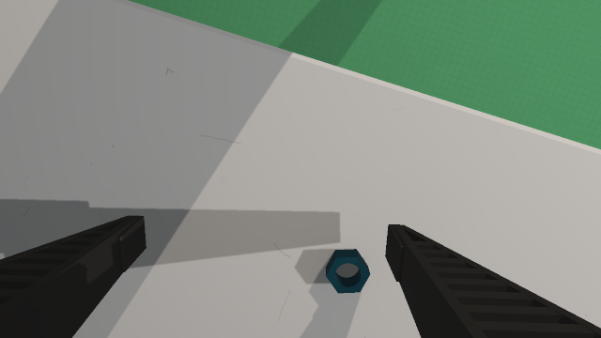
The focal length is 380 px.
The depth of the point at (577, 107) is 87.4 cm.
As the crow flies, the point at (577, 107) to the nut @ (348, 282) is 95.8 cm.
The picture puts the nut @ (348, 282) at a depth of 16.4 cm.
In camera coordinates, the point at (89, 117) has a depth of 15.9 cm.
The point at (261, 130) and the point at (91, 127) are 7.2 cm apart.
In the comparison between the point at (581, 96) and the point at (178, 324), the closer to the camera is the point at (178, 324).
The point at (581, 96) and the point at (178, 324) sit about 101.1 cm from each other.
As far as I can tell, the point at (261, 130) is 15.7 cm from the camera.
